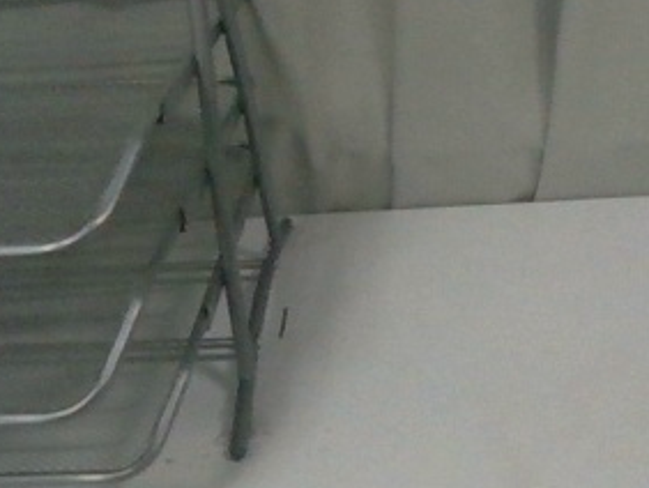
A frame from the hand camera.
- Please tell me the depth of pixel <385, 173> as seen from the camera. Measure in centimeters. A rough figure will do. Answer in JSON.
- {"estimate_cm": 71}
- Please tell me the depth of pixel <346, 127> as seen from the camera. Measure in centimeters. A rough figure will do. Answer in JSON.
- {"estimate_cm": 69}
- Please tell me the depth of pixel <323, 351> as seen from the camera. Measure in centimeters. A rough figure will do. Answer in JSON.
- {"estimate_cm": 55}
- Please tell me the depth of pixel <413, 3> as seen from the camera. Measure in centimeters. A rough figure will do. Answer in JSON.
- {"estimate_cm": 63}
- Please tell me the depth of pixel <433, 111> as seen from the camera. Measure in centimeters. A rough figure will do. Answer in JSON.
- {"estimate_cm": 67}
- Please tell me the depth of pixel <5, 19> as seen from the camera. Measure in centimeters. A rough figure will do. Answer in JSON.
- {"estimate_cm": 62}
